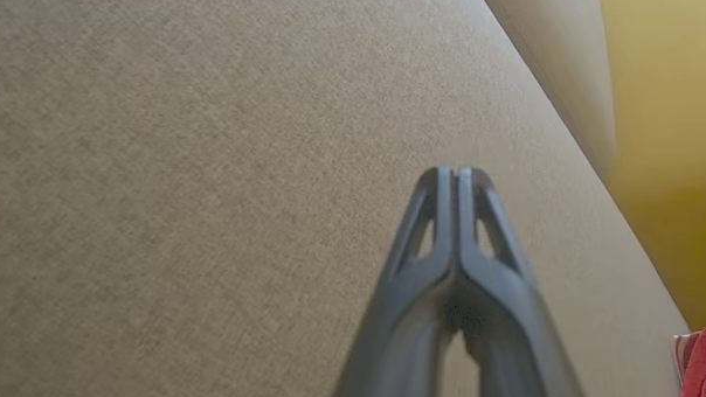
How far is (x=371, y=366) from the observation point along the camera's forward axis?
6.9 cm

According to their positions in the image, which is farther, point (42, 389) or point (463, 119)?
point (463, 119)

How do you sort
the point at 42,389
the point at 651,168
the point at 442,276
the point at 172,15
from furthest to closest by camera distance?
the point at 651,168
the point at 172,15
the point at 42,389
the point at 442,276

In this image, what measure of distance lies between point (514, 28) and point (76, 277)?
2.064 feet

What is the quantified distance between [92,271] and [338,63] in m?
0.136

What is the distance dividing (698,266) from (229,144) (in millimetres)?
853

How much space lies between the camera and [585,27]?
2.903 ft

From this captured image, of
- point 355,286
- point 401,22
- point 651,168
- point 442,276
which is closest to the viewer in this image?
point 442,276

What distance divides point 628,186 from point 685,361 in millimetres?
395

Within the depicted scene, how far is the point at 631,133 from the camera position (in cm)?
91.7

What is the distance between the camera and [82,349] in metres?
0.161

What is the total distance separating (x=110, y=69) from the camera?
178 mm

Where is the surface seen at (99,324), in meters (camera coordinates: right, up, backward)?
(-0.065, -0.032, -0.164)

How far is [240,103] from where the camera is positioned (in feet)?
0.686

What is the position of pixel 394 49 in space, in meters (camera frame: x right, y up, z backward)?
(0.022, 0.079, -0.296)

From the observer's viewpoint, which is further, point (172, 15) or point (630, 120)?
point (630, 120)

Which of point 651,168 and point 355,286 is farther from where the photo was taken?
point 651,168

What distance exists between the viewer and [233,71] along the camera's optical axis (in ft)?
0.690

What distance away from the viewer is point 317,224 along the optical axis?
0.222 meters

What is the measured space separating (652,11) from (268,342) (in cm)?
123.2

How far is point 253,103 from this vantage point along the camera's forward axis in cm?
21.3

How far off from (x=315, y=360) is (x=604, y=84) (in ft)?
2.734

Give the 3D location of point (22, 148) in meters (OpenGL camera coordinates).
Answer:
(-0.082, 0.013, -0.158)
